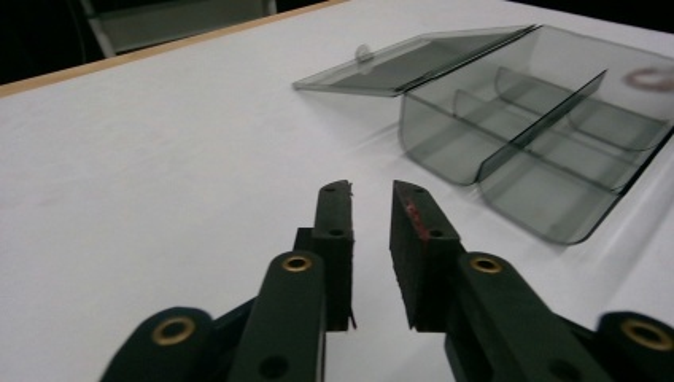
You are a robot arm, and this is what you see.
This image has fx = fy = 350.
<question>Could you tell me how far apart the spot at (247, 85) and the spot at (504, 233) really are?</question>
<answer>24.4cm</answer>
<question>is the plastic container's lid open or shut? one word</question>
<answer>Open</answer>
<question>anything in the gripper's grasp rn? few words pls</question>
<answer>Nothing, the jaws are empty.</answer>
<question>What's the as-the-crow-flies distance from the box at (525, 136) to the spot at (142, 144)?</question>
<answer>26.0cm</answer>
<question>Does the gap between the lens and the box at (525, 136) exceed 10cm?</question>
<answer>yes</answer>
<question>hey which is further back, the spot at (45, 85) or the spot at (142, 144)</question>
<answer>the spot at (45, 85)</answer>
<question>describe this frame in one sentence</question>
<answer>A black two-finger gripper is over a white tabletop, with a clear plastic compartment box lying at the upper right with its lid flipped back.</answer>
